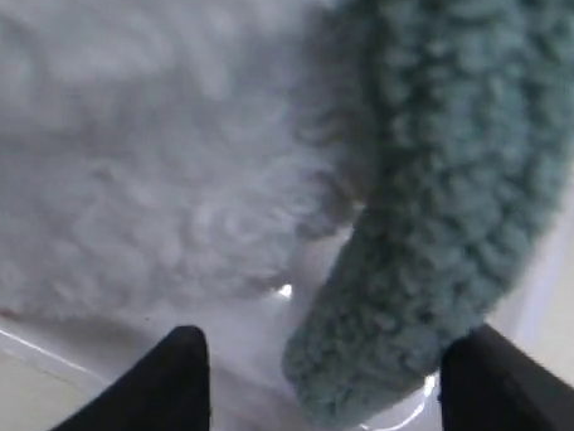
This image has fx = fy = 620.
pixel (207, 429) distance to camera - 12 centimeters
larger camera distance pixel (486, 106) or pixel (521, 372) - pixel (521, 372)
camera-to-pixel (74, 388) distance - 16 centimeters
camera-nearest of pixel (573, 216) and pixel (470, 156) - pixel (470, 156)
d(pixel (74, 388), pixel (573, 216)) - 15 centimeters
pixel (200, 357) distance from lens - 11 centimeters
